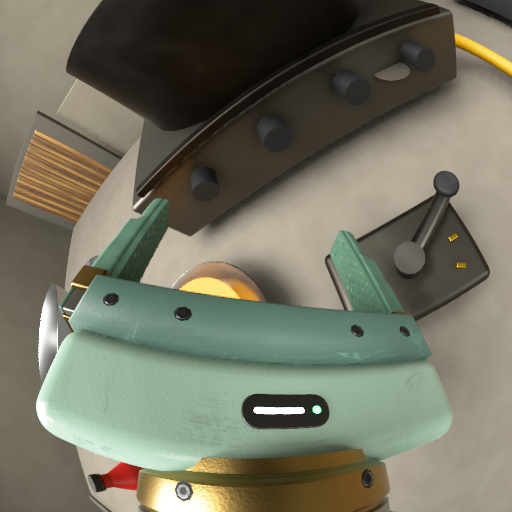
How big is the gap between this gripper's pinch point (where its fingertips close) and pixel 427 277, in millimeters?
160

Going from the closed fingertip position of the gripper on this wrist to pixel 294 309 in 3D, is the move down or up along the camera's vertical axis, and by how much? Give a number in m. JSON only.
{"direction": "down", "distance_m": 0.034}

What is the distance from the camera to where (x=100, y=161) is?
1040mm

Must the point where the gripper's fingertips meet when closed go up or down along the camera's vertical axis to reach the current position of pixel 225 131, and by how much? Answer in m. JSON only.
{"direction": "up", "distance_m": 0.130}

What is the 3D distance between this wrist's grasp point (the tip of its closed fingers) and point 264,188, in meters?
0.269

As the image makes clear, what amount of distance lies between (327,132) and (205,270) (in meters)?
0.271

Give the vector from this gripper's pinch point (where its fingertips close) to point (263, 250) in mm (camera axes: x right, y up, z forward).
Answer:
(12, -10, 216)

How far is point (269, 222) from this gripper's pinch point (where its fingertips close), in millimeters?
228

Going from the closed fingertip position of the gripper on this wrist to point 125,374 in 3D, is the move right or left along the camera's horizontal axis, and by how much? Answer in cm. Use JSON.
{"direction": "left", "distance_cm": 2.7}

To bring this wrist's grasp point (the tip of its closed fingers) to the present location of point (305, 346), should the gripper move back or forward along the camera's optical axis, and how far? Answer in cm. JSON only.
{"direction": "back", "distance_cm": 9.4}

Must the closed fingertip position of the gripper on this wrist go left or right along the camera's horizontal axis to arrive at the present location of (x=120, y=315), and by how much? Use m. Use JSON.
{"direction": "left", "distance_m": 0.034}

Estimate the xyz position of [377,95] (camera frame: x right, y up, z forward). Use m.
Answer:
(0.165, 0.218, 0.244)

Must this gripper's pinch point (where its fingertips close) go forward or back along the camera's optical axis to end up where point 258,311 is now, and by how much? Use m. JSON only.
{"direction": "back", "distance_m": 0.087}

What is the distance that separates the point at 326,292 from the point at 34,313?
2.422m

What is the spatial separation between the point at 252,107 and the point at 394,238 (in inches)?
8.19

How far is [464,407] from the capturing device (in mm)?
156

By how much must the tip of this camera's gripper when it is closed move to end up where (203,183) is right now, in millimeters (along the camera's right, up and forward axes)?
(-63, 69, 125)

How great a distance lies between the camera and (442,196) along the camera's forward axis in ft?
0.547

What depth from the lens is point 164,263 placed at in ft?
1.647

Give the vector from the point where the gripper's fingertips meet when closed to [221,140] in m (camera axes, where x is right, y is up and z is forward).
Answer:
(-0.041, 0.122, 0.115)
